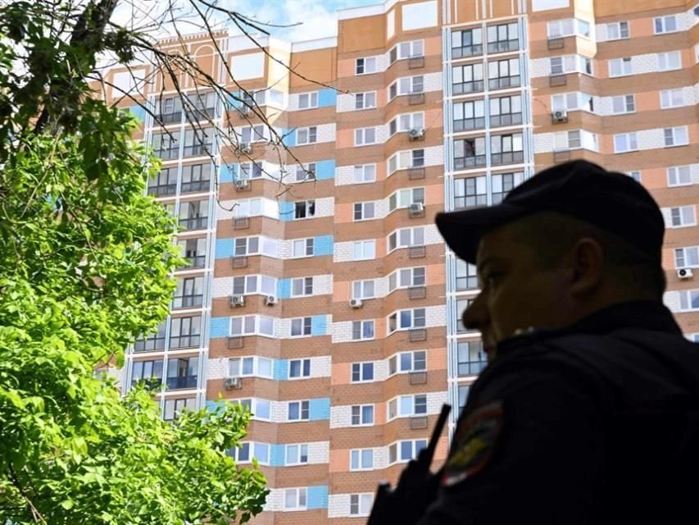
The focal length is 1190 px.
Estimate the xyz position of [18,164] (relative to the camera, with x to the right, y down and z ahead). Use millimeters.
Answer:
(-3960, -1172, 14241)

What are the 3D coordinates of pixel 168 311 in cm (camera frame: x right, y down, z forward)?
(-267, 72, 1751)

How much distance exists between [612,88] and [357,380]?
17.9 metres

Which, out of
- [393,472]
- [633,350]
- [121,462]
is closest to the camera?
[633,350]

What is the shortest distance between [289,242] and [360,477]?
1248 cm

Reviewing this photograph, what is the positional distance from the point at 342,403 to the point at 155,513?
123 feet

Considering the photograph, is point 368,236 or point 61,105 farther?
point 368,236

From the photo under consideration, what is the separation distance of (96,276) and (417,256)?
37268mm

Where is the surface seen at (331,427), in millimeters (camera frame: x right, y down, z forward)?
(-789, 7233, 52010)

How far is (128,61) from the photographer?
259 inches

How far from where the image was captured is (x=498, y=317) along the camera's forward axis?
2.33 meters

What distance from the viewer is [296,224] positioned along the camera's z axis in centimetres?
5700

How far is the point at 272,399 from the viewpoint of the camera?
53.5 meters

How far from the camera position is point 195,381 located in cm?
5429

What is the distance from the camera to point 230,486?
18283 mm

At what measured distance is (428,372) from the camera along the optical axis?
5075 centimetres

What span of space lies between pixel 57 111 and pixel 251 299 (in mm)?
48710

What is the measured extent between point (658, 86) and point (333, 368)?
19.6m

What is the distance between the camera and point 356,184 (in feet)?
186

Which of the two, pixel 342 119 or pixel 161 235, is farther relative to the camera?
pixel 342 119

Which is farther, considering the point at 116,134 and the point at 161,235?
the point at 161,235

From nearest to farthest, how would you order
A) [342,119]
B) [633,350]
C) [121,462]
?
[633,350] < [121,462] < [342,119]

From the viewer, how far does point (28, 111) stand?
664 cm
